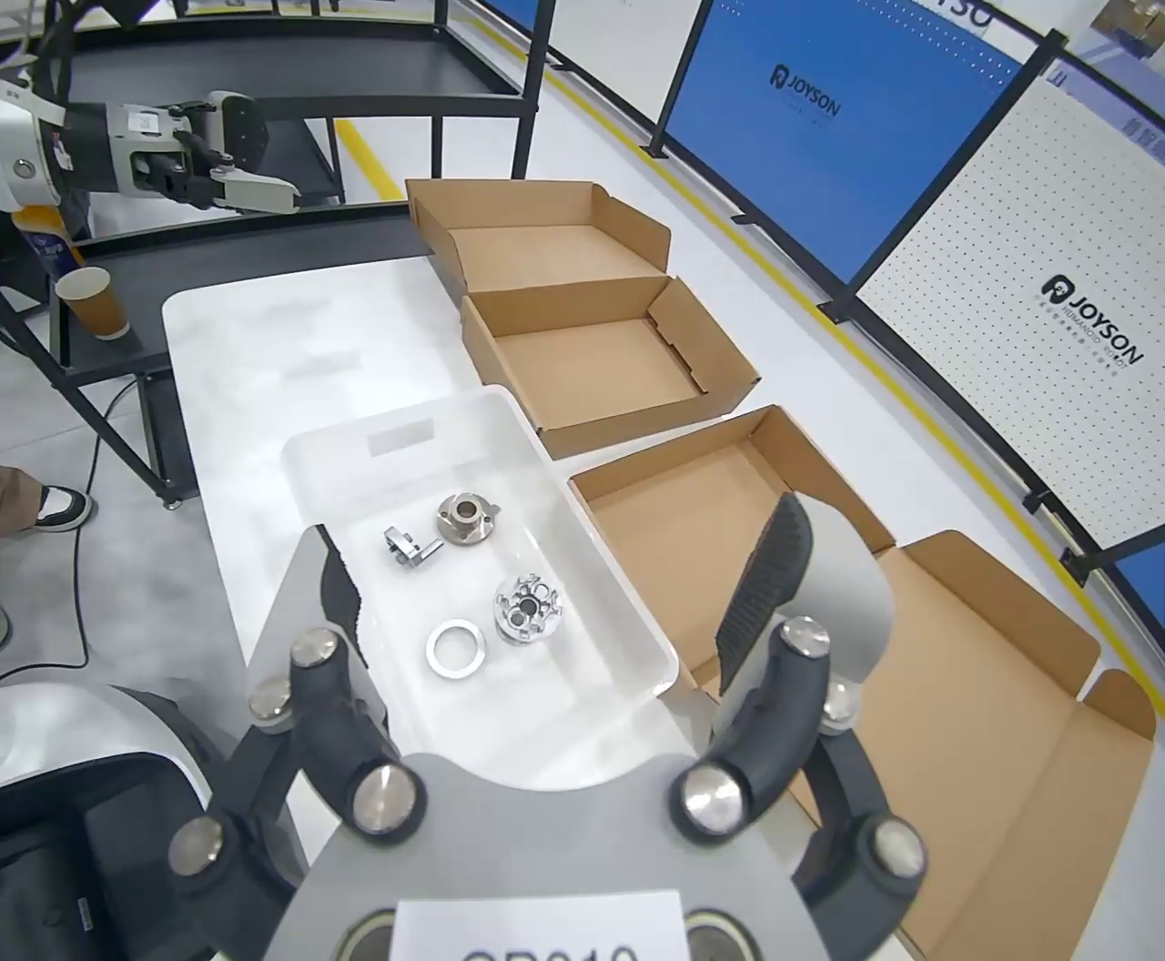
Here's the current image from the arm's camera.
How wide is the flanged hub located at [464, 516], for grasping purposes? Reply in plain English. The flanged hub located at [464, 516] has a width of 5.4 cm.
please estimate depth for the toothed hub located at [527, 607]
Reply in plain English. The z-distance from the camera to the toothed hub located at [527, 607] is 38.7 cm.
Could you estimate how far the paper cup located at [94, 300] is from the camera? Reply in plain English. Seen from the camera, the paper cup located at [94, 300] lies at a depth of 62.7 cm.
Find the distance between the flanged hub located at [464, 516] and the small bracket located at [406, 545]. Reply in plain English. The estimated distance from the small bracket located at [406, 545] to the flanged hub located at [464, 516] is 6.1 cm.
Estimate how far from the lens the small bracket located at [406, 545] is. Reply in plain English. Seen from the camera, the small bracket located at [406, 545] lies at a depth of 38.7 cm.
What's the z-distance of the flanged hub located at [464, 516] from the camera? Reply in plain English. In this image, the depth of the flanged hub located at [464, 516] is roughly 42.5 cm.
